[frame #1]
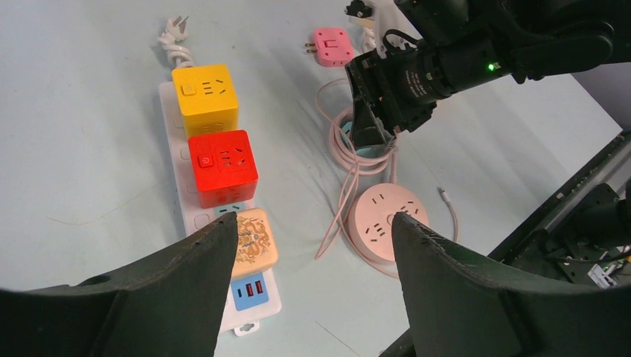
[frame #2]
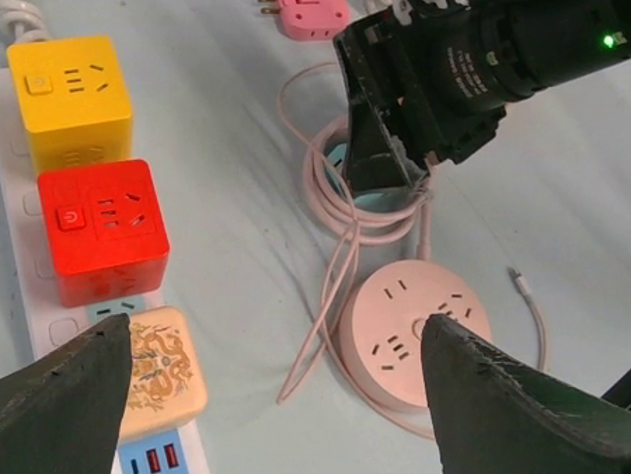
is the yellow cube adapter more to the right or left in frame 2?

left

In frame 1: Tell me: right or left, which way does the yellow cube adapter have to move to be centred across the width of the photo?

right

